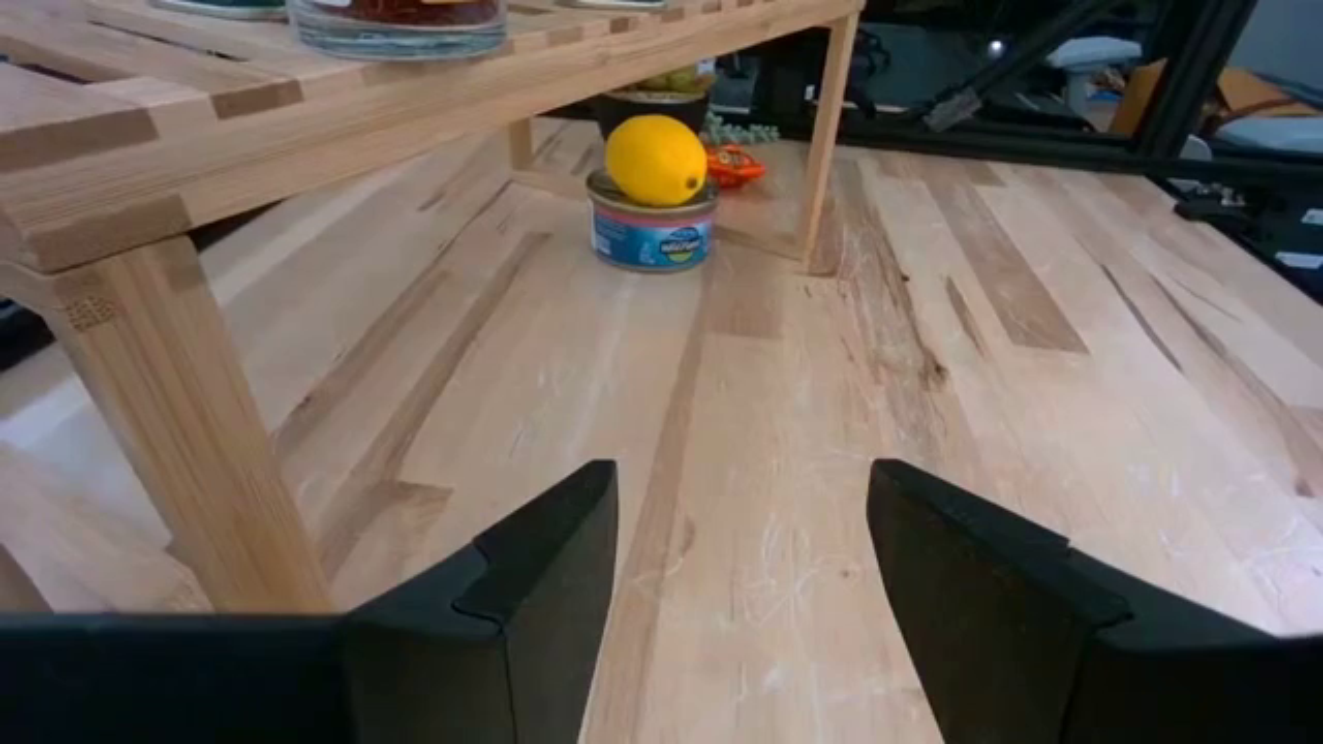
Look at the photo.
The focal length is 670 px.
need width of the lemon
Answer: 5.9cm
